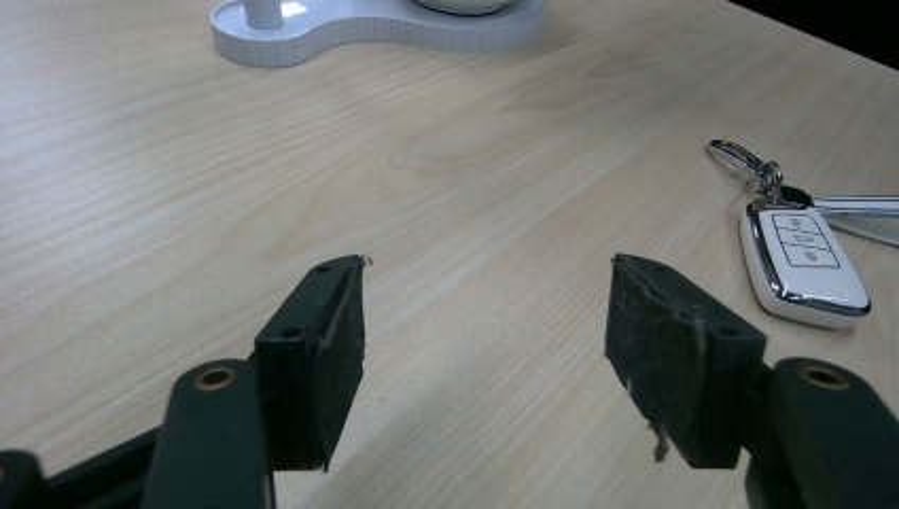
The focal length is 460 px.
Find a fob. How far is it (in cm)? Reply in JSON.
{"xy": [806, 283], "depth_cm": 18.4}
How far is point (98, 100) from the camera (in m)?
0.22
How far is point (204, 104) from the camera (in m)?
0.23
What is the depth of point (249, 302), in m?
0.16
